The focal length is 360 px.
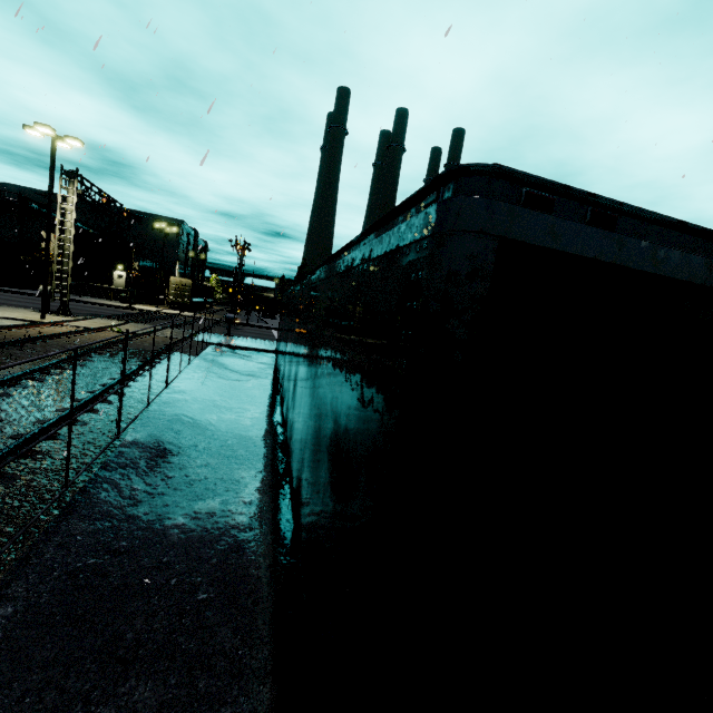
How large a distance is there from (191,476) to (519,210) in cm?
720

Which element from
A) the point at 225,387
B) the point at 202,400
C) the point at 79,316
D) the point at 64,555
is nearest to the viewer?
the point at 64,555

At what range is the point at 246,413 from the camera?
10.9m

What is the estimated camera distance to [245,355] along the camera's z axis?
68.6 feet

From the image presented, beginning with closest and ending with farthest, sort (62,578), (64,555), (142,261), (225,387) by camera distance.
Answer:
(62,578) < (64,555) < (225,387) < (142,261)

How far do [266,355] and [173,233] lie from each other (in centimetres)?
5956

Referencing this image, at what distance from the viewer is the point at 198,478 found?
6.72m

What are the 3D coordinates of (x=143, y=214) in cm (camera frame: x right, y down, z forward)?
(-3961, -2637, 6619)

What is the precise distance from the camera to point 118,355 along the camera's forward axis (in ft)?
45.5

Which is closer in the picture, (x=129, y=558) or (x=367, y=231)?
(x=367, y=231)

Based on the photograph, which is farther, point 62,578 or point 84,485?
point 84,485

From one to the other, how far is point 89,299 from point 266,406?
4064 cm

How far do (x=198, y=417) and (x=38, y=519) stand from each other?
498 centimetres

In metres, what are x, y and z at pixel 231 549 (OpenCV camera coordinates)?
(-1.75, 2.70, 4.97)

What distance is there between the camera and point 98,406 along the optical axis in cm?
820

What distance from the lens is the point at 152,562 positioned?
4.53 metres

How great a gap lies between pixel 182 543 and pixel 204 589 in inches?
37.8

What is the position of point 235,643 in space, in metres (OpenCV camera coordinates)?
(-1.24, 2.93, 3.64)

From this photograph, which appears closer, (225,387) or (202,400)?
(202,400)

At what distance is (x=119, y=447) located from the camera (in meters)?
6.88

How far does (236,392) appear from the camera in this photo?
13.1 meters

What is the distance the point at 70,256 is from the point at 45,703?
25778 millimetres

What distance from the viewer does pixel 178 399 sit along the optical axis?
10.2 metres
